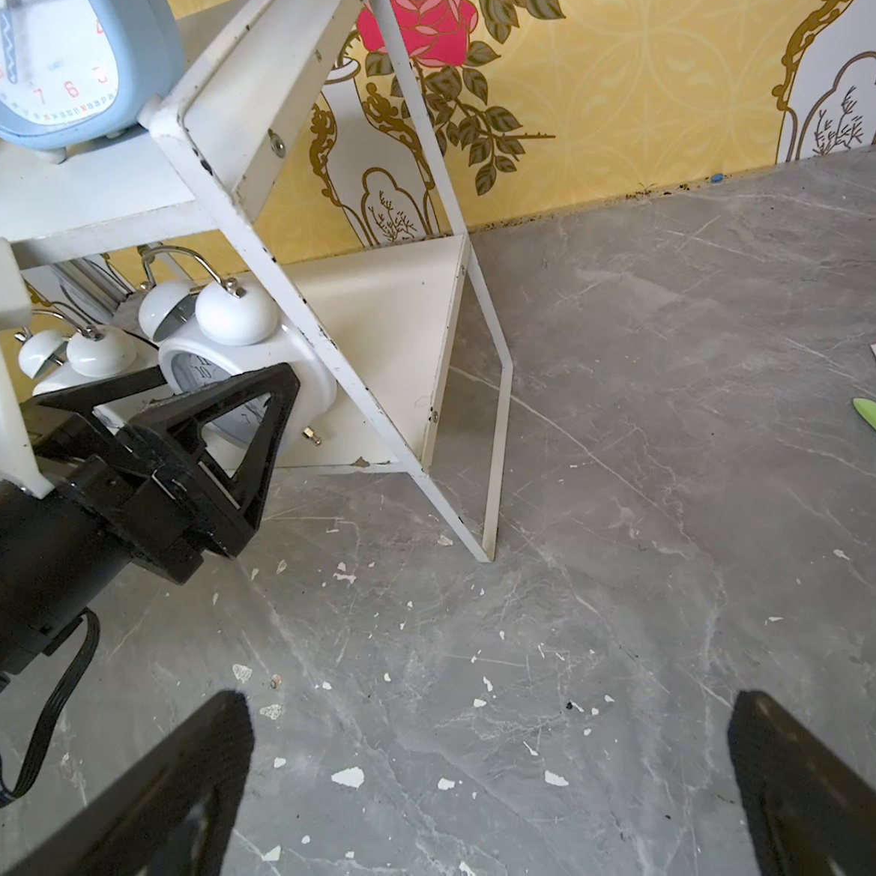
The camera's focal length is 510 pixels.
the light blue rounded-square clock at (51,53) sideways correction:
17.1 cm to the left
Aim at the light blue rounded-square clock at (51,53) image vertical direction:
up
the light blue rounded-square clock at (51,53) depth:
19.9 cm
